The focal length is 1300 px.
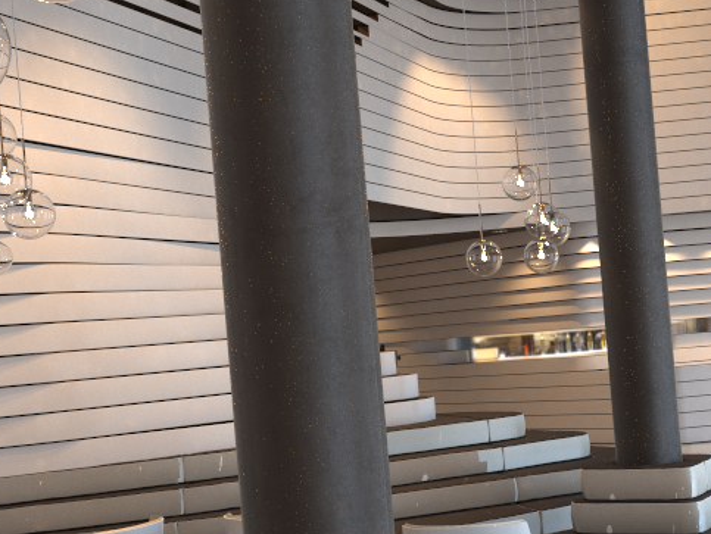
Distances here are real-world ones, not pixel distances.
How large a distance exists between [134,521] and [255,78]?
540cm

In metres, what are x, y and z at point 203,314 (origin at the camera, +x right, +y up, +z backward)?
(-1.04, -0.33, -9.10)

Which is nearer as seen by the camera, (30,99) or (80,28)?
(30,99)

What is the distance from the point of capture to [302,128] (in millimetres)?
3129

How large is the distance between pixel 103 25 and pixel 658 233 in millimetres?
3945

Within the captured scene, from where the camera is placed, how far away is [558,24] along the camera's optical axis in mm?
15277

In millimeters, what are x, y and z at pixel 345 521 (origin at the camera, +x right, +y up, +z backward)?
(-24, -607, -3086)

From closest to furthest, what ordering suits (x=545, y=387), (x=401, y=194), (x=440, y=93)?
(x=401, y=194)
(x=440, y=93)
(x=545, y=387)

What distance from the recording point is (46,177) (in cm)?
808

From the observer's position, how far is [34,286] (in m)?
7.96

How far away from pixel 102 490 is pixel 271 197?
5.34m

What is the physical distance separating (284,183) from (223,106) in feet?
0.83

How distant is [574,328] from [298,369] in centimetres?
1362

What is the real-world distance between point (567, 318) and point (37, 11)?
9262mm

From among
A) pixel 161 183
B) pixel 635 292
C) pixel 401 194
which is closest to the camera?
pixel 635 292

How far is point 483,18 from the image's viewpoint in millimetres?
15261

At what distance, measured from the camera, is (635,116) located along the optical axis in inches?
284

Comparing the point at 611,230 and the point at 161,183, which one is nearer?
the point at 611,230

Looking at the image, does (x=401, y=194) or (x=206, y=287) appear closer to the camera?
(x=206, y=287)

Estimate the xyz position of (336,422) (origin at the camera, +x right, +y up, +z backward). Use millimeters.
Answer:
(-44, -373, -3098)

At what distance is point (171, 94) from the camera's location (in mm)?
9490

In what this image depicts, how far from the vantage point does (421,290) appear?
17.8 meters

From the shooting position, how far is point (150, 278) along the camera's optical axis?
883 centimetres
